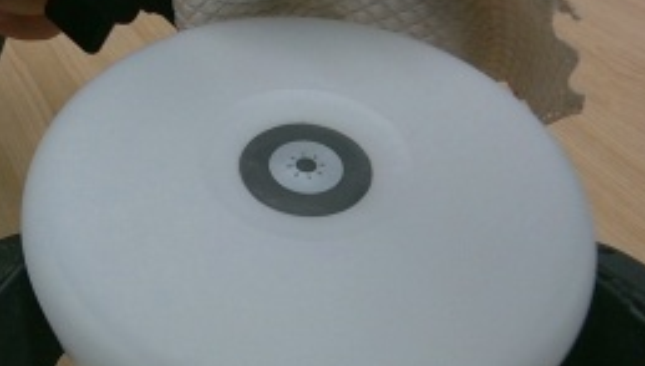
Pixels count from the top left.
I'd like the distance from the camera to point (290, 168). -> It's roughly 7.2 cm from the lens.
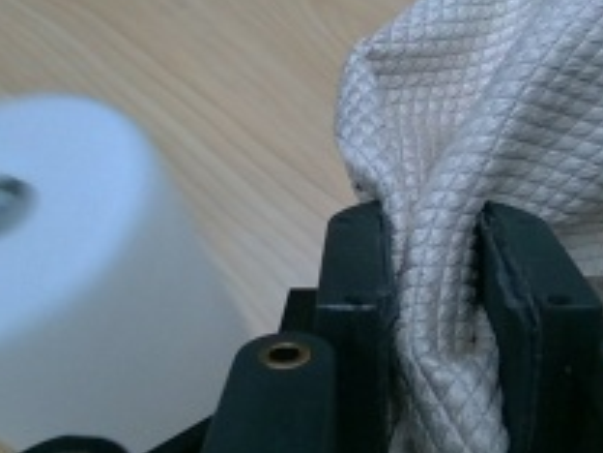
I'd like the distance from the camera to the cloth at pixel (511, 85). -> It's roughly 8.9 cm from the lens.
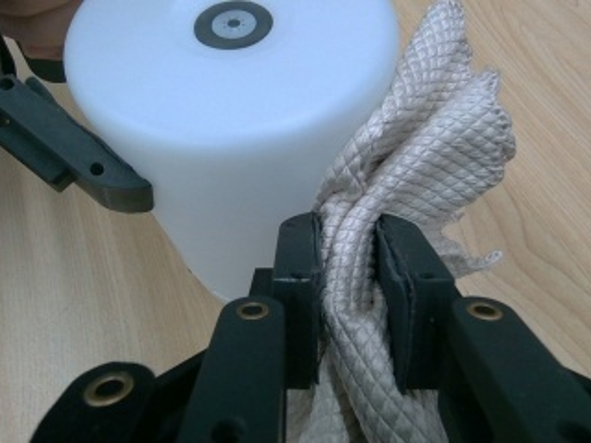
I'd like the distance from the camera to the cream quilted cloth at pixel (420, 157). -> It's roughly 8.8 cm from the lens.
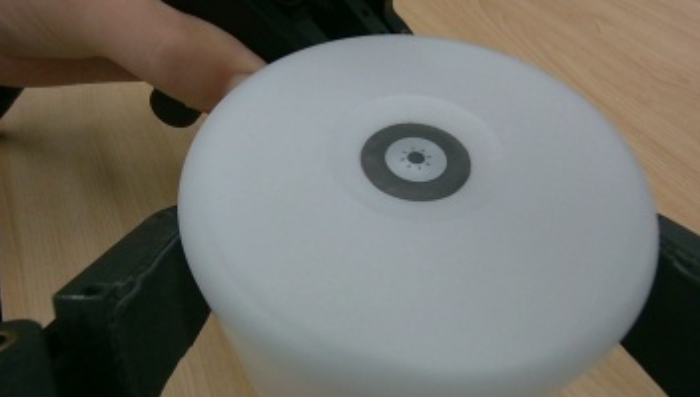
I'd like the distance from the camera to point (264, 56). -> It's roughly 12.8 cm from the lens.
